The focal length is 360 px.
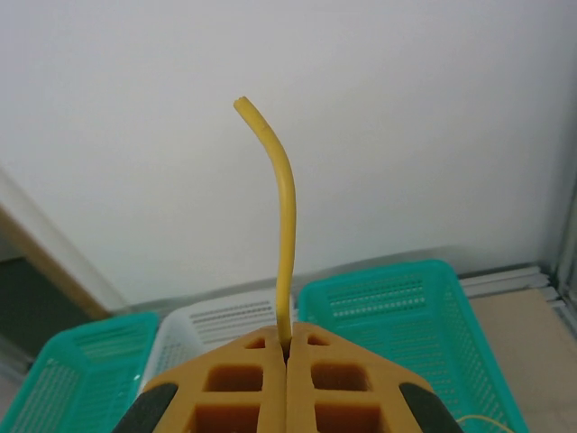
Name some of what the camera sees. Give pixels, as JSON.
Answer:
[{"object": "pale yellow cable", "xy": [287, 207]}]

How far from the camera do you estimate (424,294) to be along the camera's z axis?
0.621 metres

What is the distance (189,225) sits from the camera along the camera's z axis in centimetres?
68.0

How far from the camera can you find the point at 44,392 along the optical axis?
27.10 inches

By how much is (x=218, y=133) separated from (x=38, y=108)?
0.914 ft

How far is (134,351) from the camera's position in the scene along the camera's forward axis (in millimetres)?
756

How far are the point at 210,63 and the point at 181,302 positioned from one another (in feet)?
1.847

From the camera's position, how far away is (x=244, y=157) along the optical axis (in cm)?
58.1

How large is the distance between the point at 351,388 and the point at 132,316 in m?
0.746

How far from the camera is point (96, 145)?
1.895 ft

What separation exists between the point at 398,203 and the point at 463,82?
0.220 metres

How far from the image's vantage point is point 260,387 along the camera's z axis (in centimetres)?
7.2

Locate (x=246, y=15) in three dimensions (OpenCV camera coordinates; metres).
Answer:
(-0.051, -0.255, 0.453)

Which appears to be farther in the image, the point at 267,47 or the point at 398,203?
the point at 398,203

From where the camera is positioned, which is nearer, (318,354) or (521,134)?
(318,354)

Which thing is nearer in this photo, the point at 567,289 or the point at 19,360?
the point at 567,289

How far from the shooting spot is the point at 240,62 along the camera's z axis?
0.489 m

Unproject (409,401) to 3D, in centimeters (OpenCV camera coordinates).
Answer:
(2.1, 3.1, 5.9)
